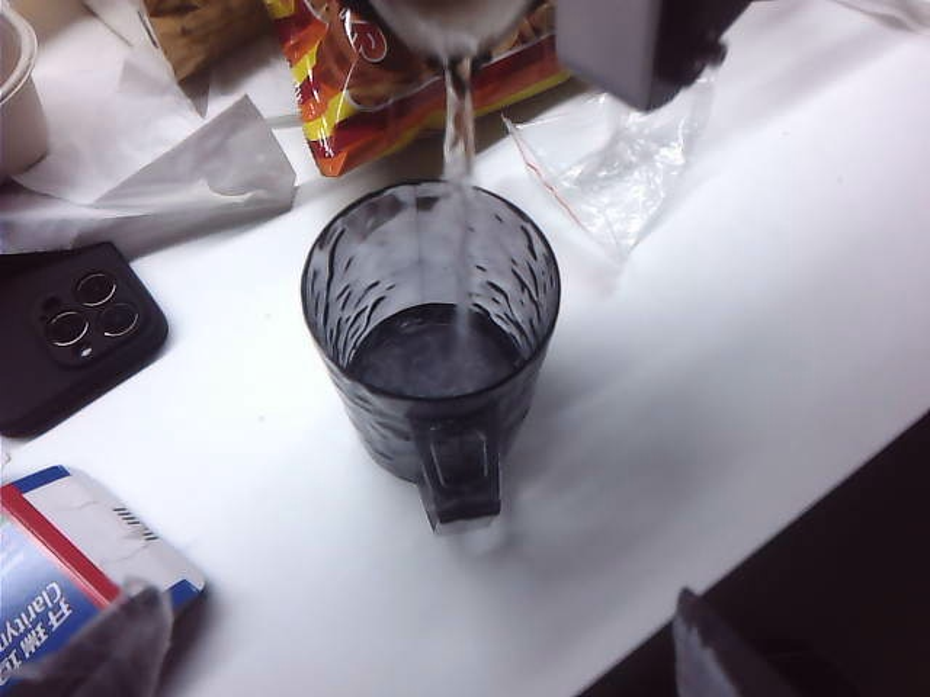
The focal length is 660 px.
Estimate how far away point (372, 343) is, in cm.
27.2
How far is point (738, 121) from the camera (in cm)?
35.5
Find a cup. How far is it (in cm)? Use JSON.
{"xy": [430, 318], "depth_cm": 28.0}
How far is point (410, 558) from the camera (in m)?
0.252
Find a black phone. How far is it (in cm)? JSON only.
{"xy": [82, 325], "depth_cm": 27.8}
